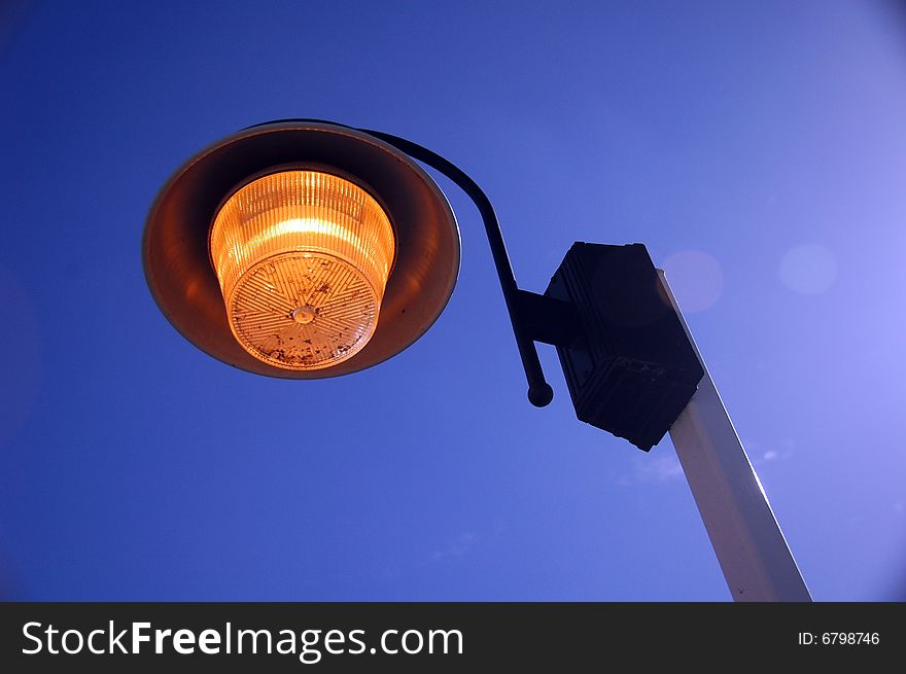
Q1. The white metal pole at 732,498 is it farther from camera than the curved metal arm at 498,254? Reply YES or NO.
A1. NO

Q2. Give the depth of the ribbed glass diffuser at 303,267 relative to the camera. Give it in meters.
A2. About 1.48 m

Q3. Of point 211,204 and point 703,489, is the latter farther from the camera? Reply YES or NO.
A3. NO

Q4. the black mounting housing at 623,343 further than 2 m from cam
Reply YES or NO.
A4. NO

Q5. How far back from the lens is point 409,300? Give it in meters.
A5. About 1.73 m

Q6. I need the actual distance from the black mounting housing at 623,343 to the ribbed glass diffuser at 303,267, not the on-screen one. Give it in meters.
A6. About 0.50 m

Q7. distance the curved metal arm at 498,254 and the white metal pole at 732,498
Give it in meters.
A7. About 0.53 m

